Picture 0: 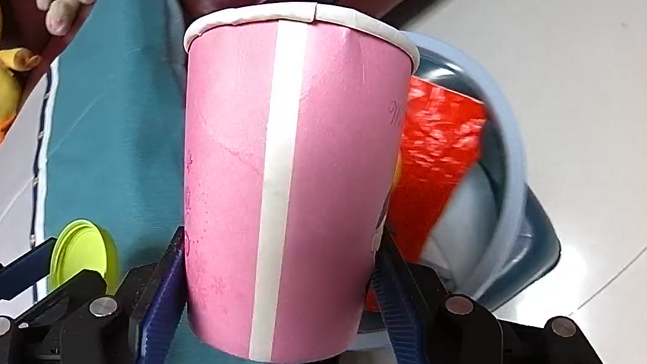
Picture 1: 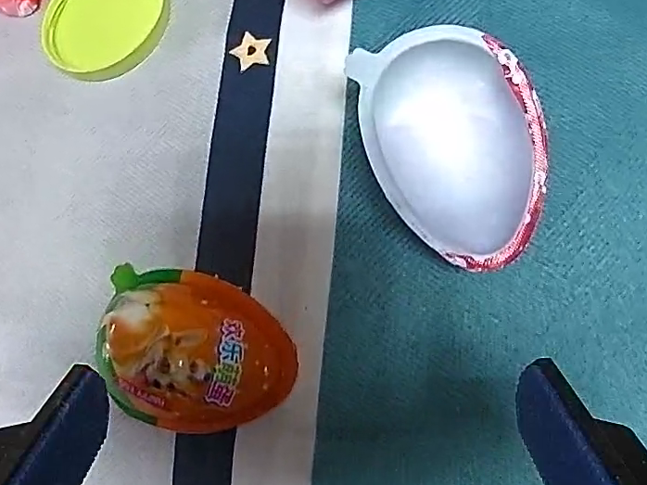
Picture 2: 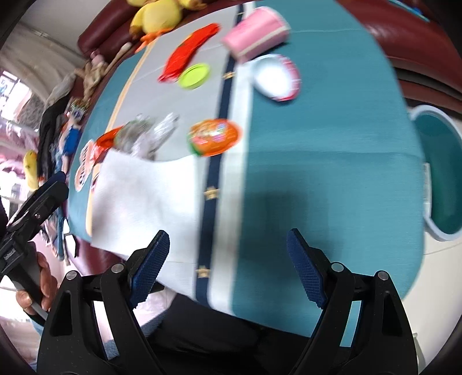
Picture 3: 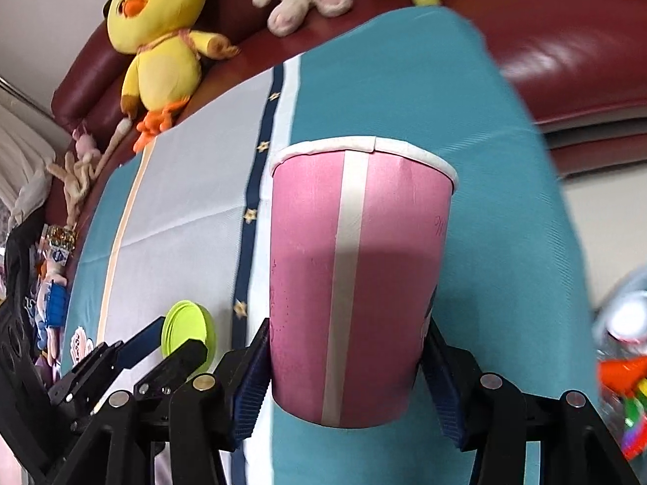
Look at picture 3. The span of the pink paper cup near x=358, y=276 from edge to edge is 5 cm.
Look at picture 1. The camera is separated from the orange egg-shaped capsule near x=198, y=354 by 16 cm.
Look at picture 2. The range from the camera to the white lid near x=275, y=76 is 17 cm.
